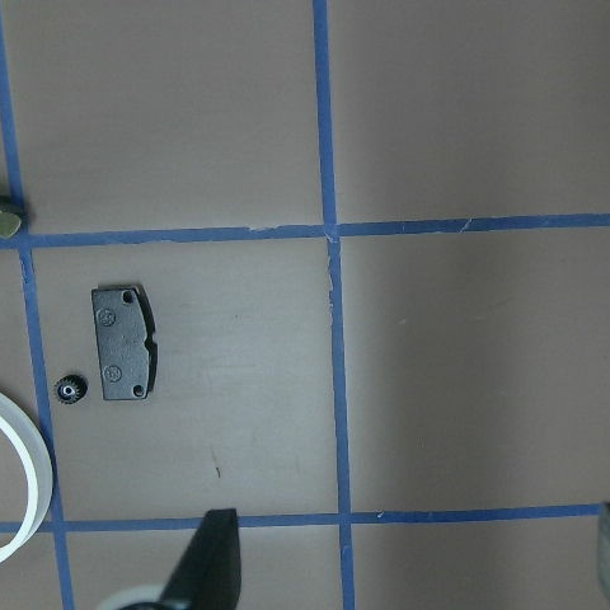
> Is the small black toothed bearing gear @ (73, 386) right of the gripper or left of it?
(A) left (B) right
A
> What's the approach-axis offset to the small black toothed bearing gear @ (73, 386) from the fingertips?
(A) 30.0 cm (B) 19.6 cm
A
